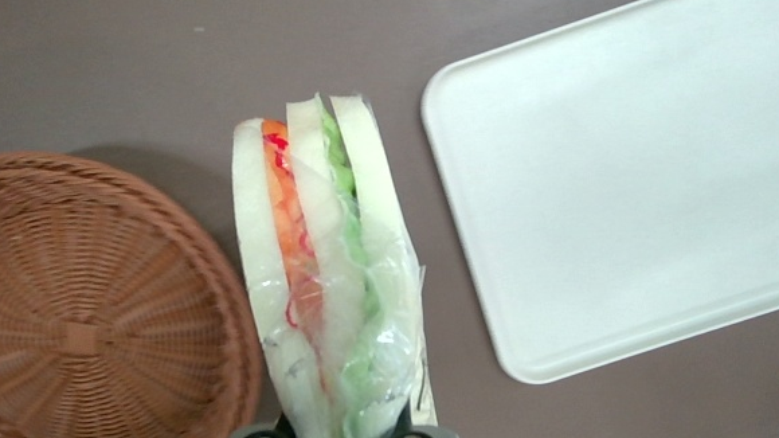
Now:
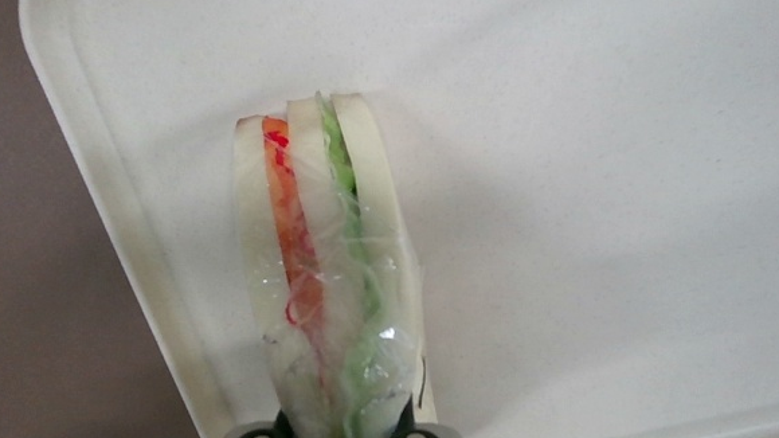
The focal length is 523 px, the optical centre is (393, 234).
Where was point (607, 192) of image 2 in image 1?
[690, 172]
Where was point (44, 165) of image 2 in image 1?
[410, 171]
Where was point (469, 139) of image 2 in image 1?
[624, 149]
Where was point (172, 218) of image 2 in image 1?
[476, 195]
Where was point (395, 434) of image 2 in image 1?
on the gripper
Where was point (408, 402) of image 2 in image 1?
on the gripper
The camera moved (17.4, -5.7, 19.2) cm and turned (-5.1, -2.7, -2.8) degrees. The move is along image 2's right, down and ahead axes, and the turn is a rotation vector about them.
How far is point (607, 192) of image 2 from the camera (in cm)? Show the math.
Same point in image 1: (690, 172)
Lens distortion: small
Corrected for the turn = (690, 172) rotated by (5.1, 2.7, 2.8) degrees = (732, 138)
Shift in x = 732 - 607 = 125 px
Pixels from centre = 732 - 393 = 339 px
Depth = (focal length × move right - pixels from centre × move ahead) / shift = (523 × 17.4 - 339 × 19.2) / 125 = (9100.2 - 6508.8) / 125 = 2591.4 / 125 = 20.7 cm
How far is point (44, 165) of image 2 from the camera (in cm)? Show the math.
Same point in image 1: (410, 171)
Lens distortion: small
Corrected for the turn = (410, 171) rotated by (5.1, 2.7, 2.8) degrees = (439, 124)
Shift in x = 439 - 44 = 395 px
Pixels from centre = 439 - 393 = 46 px
Depth = (focal length × move right - pixels from centre × move ahead) / shift = (523 × 17.4 - 46 × 19.2) / 395 = (9100.2 - 883.2) / 395 = 8217 / 395 = 20.8 cm
